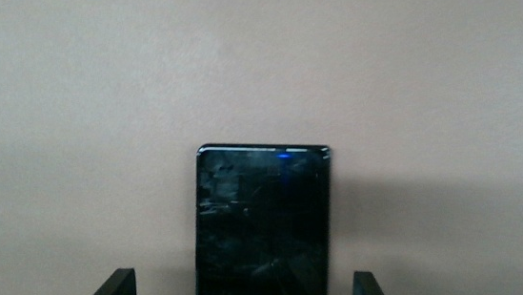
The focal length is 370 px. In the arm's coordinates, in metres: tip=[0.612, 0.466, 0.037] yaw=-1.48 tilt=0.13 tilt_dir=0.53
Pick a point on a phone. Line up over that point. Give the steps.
Phone: at (262, 213)
Going straight down, the gripper lands at: (254, 257)
Offset right in the picture ≈ 0.005 m
Offset up in the picture ≈ 0.024 m
Picture right, in the arm's axes = (cos(yaw), sin(yaw)) = (cos(-1.48), sin(-1.48)) = (0.091, -0.996)
Picture up, in the arm's axes = (-sin(yaw), cos(yaw)) = (0.996, 0.091)
Move = offset right × picture right + offset up × picture up = 0.005 × (0.091, -0.996) + 0.024 × (0.996, 0.091) = (0.024, -0.003) m
Target = tip + move = (0.612, 0.466) + (0.024, -0.003) = (0.636, 0.463) m
Distance to move = √(0.024² + (-0.003)²) = 0.024 m
Lined up to begin with (within 0.02 m)? 0.024 ≥ 0.02, so no
